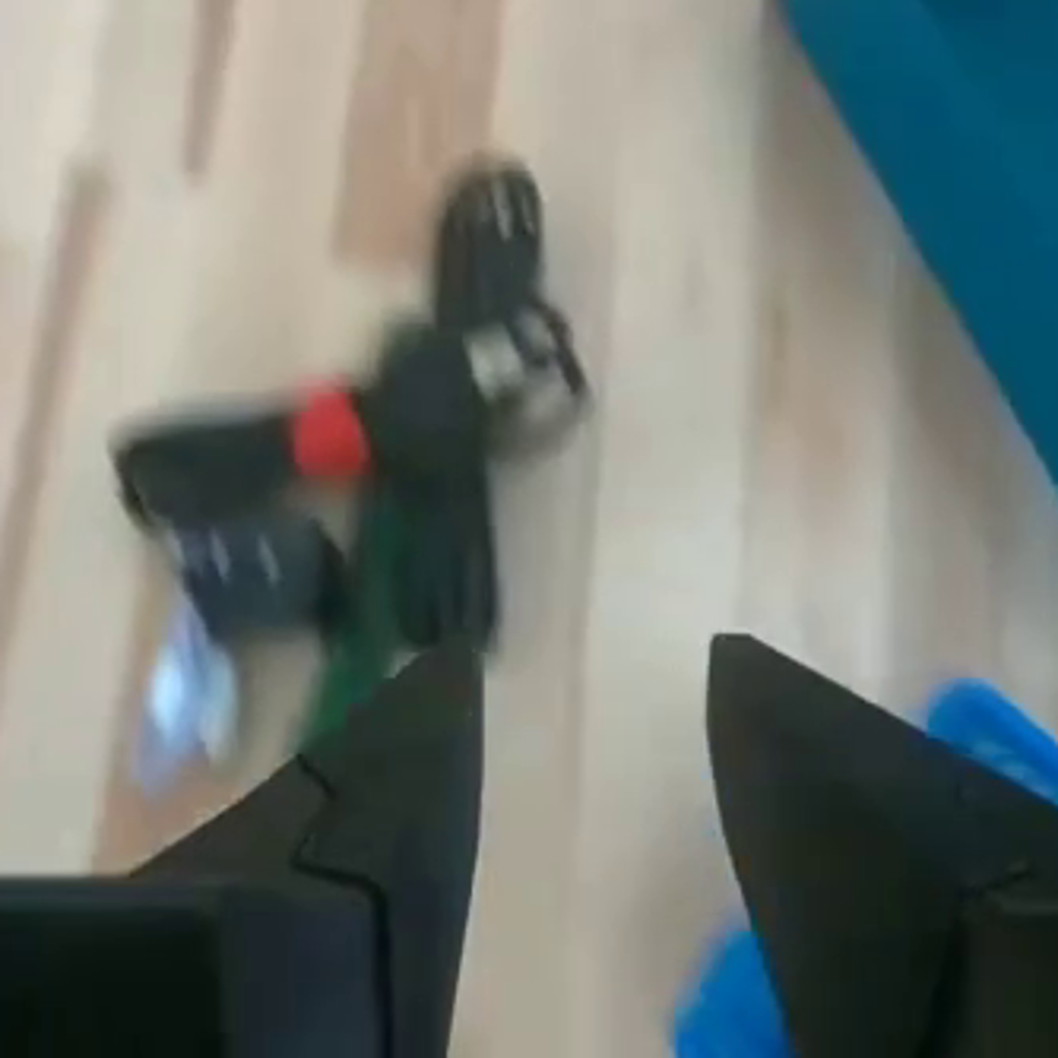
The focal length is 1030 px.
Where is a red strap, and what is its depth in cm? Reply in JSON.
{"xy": [331, 445], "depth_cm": 26.7}
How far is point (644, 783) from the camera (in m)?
0.294
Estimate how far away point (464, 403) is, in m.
0.268
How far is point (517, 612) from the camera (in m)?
0.304
